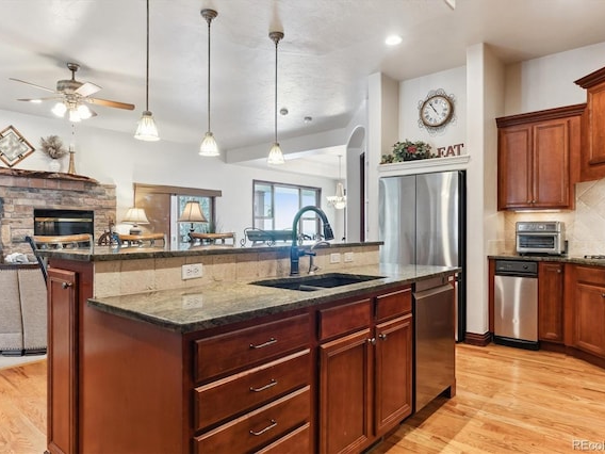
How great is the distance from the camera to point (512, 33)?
3.70m

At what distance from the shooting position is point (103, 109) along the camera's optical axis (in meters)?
5.77

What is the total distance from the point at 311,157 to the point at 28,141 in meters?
5.65

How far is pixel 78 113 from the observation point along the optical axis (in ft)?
13.4

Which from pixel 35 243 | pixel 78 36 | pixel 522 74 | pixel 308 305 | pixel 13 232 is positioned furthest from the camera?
pixel 13 232

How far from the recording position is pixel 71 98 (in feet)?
13.4

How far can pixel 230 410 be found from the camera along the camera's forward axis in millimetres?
1353

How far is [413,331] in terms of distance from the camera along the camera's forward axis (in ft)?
7.75

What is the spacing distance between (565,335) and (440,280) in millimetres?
1925

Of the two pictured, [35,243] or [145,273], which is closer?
[145,273]

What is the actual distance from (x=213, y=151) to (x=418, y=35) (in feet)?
7.08

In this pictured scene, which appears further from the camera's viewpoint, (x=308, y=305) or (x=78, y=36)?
(x=78, y=36)

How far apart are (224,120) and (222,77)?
6.35 ft

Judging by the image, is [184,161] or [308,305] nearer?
[308,305]

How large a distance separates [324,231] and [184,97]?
3802 millimetres

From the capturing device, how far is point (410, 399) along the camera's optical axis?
2.34 meters

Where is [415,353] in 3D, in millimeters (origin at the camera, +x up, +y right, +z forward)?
(-745, 669, 2369)

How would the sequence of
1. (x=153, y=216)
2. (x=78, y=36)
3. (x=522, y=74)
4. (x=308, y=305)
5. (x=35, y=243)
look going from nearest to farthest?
1. (x=308, y=305)
2. (x=35, y=243)
3. (x=78, y=36)
4. (x=522, y=74)
5. (x=153, y=216)

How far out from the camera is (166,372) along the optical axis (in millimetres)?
1303

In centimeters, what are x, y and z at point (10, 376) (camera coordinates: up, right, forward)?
(-120, -235, 320)

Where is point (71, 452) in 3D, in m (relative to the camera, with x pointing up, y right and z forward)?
(-1.01, -1.03, 1.79)

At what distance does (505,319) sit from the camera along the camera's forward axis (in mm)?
3993

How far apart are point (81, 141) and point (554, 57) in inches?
266
